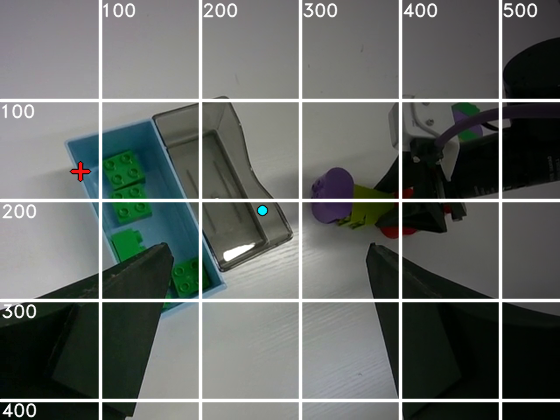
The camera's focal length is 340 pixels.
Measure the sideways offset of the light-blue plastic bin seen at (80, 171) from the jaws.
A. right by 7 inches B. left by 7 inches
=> B
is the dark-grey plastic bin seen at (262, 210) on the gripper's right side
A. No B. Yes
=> A
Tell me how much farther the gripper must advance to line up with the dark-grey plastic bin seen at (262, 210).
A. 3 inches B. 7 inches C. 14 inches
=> B
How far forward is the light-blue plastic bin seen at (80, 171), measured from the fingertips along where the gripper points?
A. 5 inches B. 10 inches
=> A
